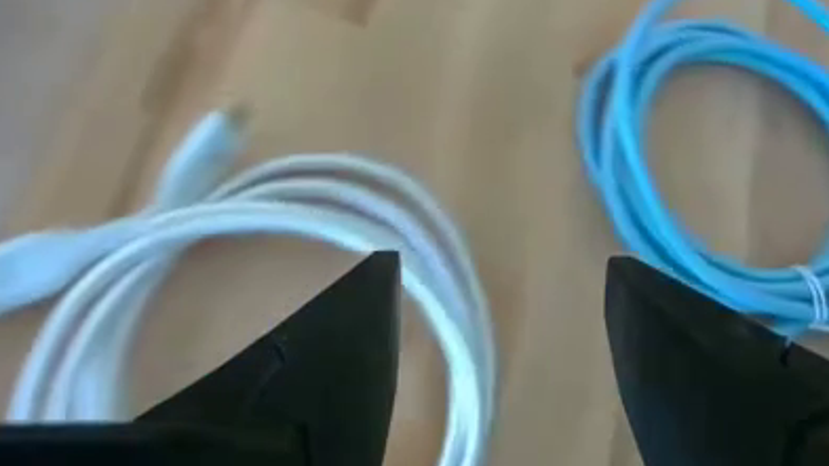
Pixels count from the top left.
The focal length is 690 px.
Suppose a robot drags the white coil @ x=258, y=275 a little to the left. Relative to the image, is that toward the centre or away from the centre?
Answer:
away from the centre
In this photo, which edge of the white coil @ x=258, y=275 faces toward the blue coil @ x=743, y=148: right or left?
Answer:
right
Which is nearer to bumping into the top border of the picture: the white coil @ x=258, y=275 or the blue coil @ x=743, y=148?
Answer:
the blue coil
